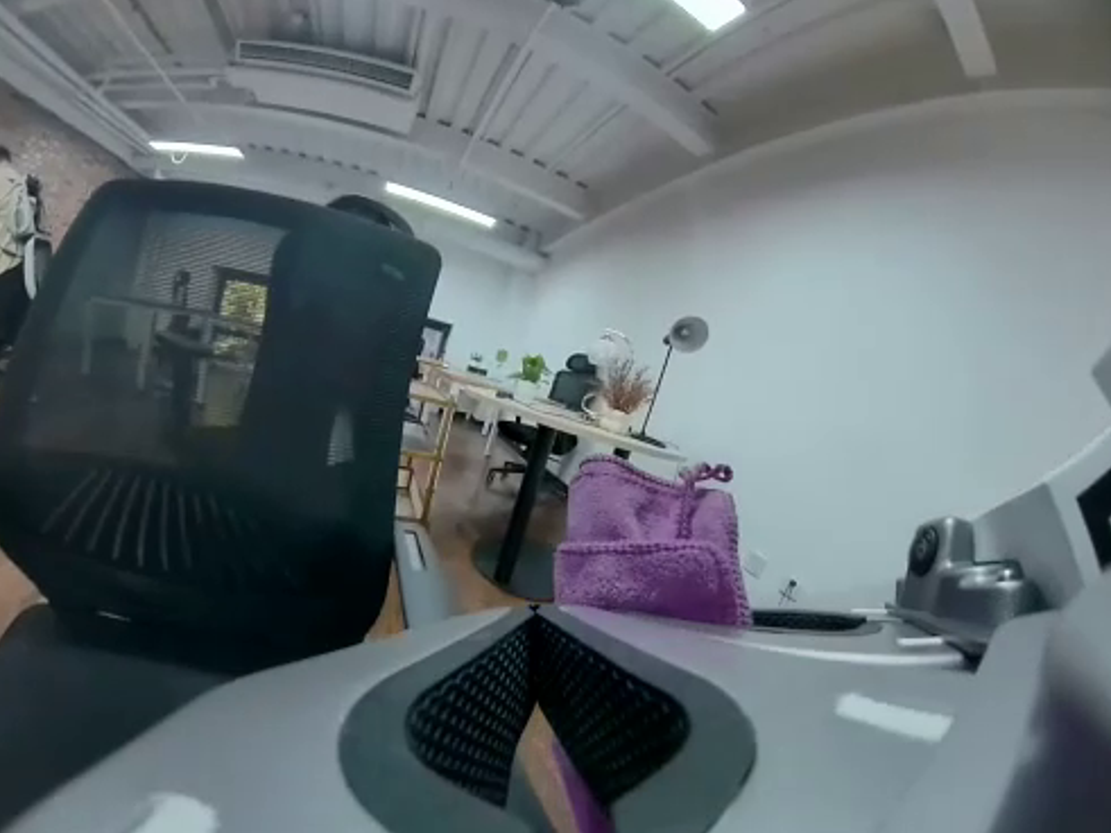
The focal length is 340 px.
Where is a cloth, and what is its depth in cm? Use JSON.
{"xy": [650, 542], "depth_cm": 10.8}
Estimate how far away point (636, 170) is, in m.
2.478
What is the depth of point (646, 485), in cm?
13.3
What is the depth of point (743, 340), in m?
1.588
